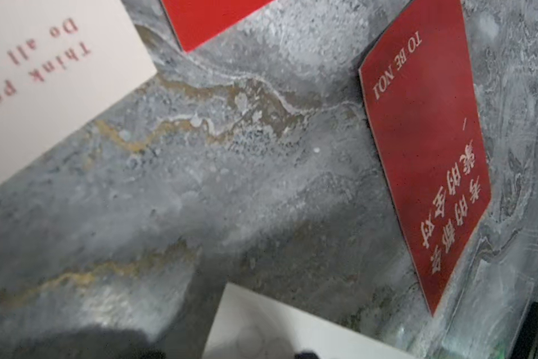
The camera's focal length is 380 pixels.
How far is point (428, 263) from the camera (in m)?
0.19
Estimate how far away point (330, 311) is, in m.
0.14
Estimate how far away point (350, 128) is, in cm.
13.8
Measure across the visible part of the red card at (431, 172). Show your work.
Physical span ≈ 13.4 cm
Edges: (405, 8), (449, 276)
Apparent span = sqrt((449 - 405)^2 + (276 - 8)^2) = 272 px
